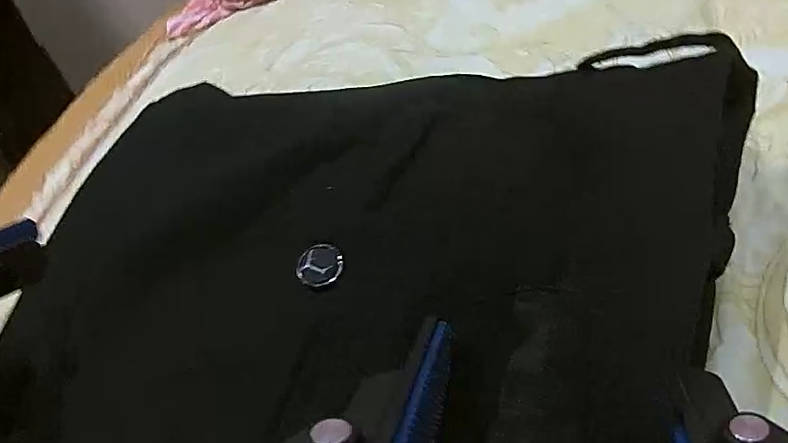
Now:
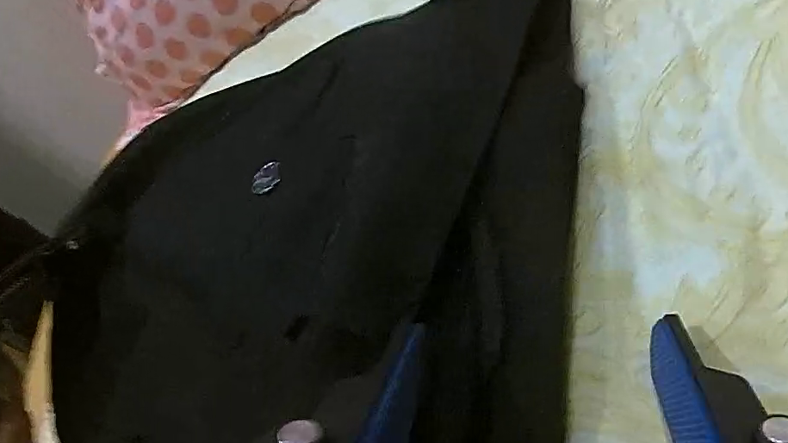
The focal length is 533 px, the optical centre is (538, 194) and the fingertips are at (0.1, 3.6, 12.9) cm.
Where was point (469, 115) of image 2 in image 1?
[615, 187]
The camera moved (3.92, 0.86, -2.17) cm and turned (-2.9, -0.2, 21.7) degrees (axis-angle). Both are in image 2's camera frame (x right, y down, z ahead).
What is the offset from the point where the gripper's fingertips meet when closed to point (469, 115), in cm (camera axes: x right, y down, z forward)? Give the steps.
Same point in image 1: (615, 187)
Lens distortion: small
Corrected for the turn = (615, 187) rotated by (2.9, 0.2, -21.7) degrees = (604, 132)
Disparity in x = 604 − 469 = 135 px
Pixels from centre = 604 − 538 = 66 px
Depth = (focal length × move right − pixels from centre × move ahead) / disparity = (533 × 3.92 − 66 × (-2.17)) / 135 = (2089.36 − (-143.22)) / 135 = 2232.58 / 135 = 16.5 cm
Right of the camera = (x − centre x) × depth / focal length = (469 − 538) × 16.5 / 533 = -2.1 cm
Down from the camera = (y − centre y) × depth / focal length = (115 − 194) × 16.5 / 533 = -2.4 cm
Offset = (right, down, depth) − fingertips = (-2.1, -2.4, 16.5) − (0.1, 3.6, 12.9) = (-2.2, -6.0, 3.6) cm
Between the fingers? no
